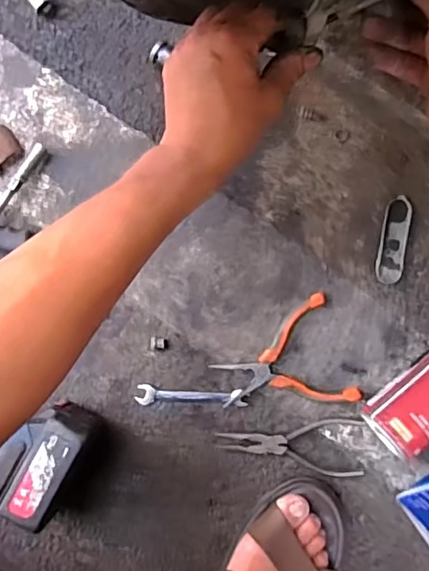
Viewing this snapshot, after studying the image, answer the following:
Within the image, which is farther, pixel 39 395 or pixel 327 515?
pixel 327 515

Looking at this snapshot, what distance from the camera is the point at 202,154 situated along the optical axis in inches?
13.90

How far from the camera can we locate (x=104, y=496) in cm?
59.6

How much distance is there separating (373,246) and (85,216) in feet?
1.234

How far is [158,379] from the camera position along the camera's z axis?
60.0cm

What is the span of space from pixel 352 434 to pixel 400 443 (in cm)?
6.7

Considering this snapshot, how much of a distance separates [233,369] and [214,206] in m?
0.178

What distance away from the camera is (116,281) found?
33.1 centimetres

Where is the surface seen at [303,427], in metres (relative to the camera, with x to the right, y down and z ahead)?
(0.095, 0.150, 0.600)

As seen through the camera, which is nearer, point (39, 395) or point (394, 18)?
point (39, 395)

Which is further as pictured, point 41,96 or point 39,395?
point 41,96

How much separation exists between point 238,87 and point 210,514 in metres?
0.447

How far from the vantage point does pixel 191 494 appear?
1.966ft

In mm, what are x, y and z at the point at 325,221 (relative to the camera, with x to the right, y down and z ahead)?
(121, -71, 608)

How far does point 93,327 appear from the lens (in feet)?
1.081

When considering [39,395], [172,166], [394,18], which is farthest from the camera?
[394,18]

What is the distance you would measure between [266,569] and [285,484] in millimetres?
85

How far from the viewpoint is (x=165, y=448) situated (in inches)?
23.64

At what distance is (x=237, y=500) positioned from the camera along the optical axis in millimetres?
598

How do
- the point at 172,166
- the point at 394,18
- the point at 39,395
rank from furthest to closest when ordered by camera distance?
the point at 394,18, the point at 172,166, the point at 39,395

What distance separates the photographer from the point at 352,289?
23.83 inches

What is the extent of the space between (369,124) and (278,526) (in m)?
0.433

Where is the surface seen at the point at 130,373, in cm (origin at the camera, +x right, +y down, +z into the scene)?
(-9.2, 9.5, 60.3)
